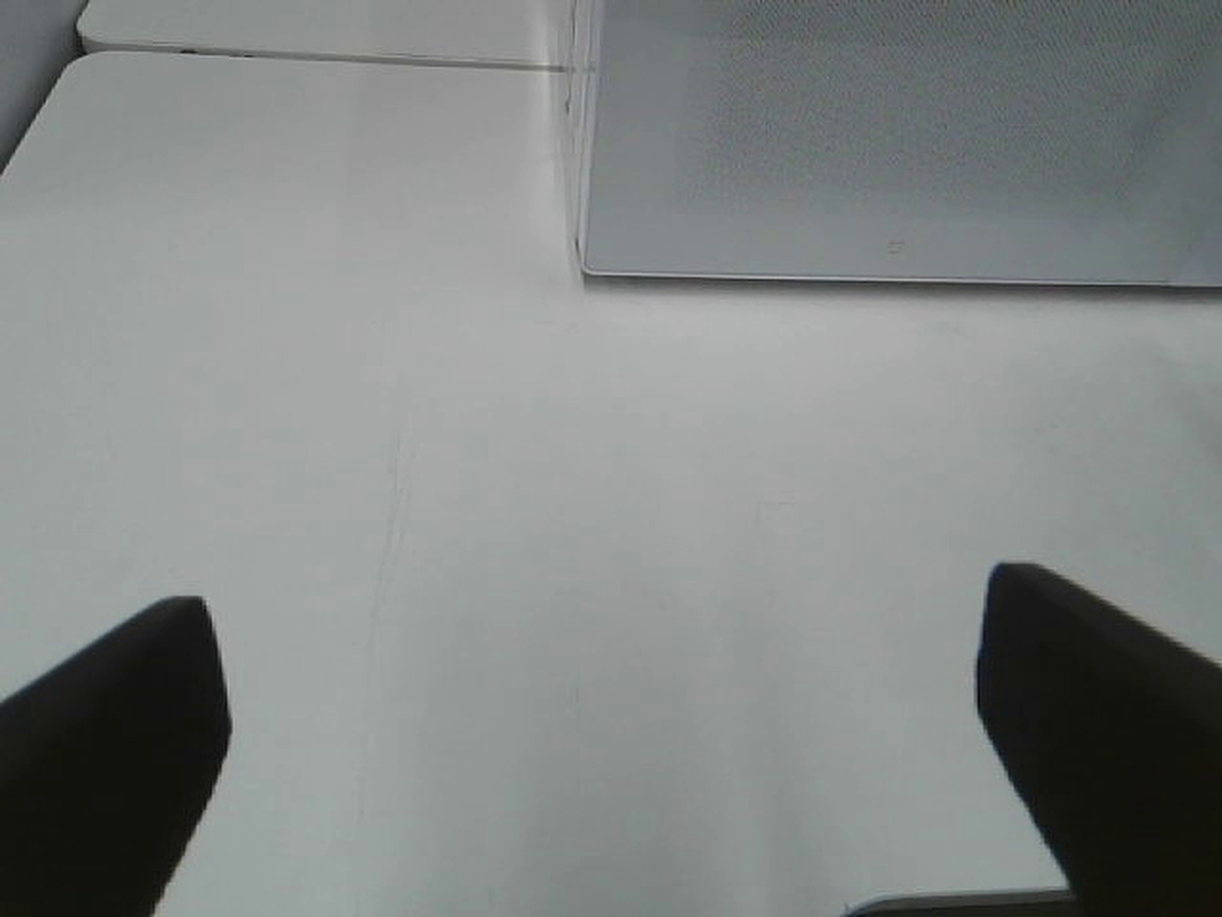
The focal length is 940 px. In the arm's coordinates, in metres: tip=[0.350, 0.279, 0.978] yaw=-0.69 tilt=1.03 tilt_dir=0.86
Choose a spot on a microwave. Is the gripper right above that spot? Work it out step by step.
Microwave: pixel (898, 134)
Where the gripper would land: below the image
Error right in the image ~ 0.167 m
Error up in the image ~ 0.378 m
Image right, in the arm's axes = (cos(yaw), sin(yaw)) = (cos(-0.69), sin(-0.69)) = (0.771, -0.637)
Image up, in the arm's axes = (-sin(yaw), cos(yaw)) = (0.637, 0.771)
Move = error right * image right + error up * image up = 0.167 * (0.771, -0.637) + 0.378 * (0.637, 0.771) = (0.370, 0.185) m
Goal = tip + move = (0.350, 0.279) + (0.370, 0.185) = (0.720, 0.464) m
Length of the move = sqrt(0.370**2 + 0.185**2) = 0.414 m
Lined up (within 0.02 m)? 0.414 >= 0.02, so no
